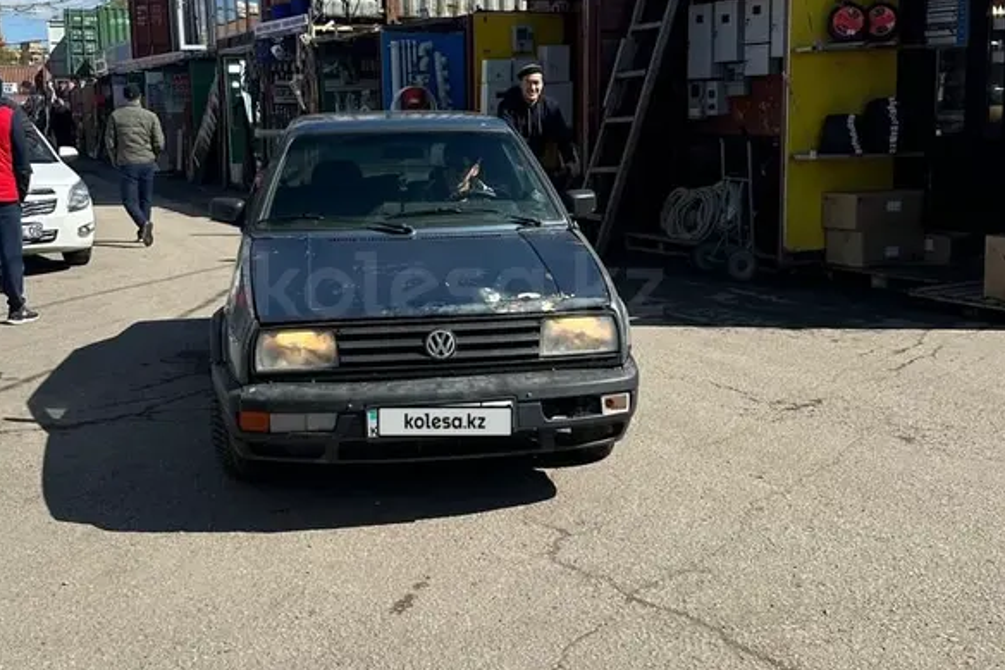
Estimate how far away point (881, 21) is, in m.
9.492
